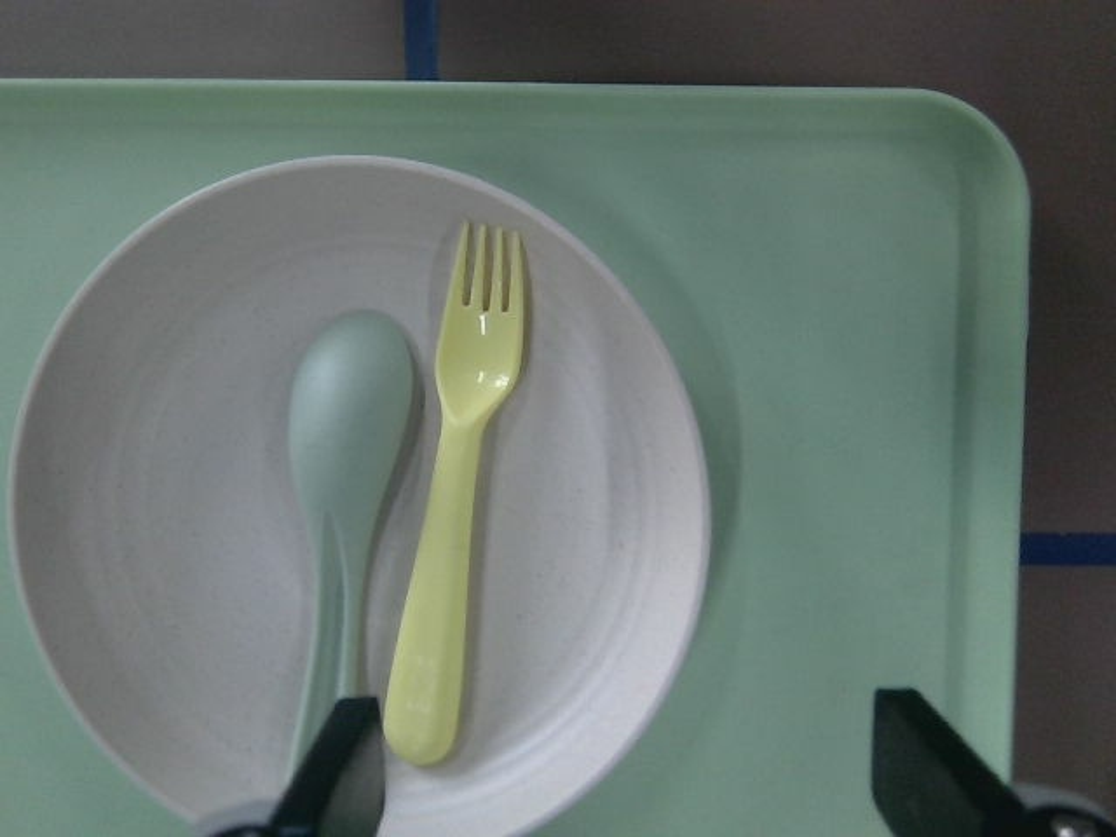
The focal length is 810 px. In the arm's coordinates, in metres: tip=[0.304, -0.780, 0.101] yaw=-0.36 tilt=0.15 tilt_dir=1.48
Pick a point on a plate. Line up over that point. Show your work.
Plate: pixel (161, 548)
Where the gripper would land: (616, 628)
Offset right in the image ~ -0.139 m
Offset up in the image ~ 0.026 m
Image right, in the arm's axes = (cos(yaw), sin(yaw)) = (cos(-0.36), sin(-0.36)) = (0.936, -0.352)
Image up, in the arm's axes = (-sin(yaw), cos(yaw)) = (0.352, 0.936)
Move = offset right * image right + offset up * image up = -0.139 * (0.936, -0.352) + 0.026 * (0.352, 0.936) = (-0.121, 0.073) m
New position = tip + move = (0.304, -0.780) + (-0.121, 0.073) = (0.183, -0.707) m
Length of the move = sqrt((-0.121)**2 + 0.073**2) = 0.141 m
Lined up to begin with (within 0.02 m)? 0.141 >= 0.02, so no
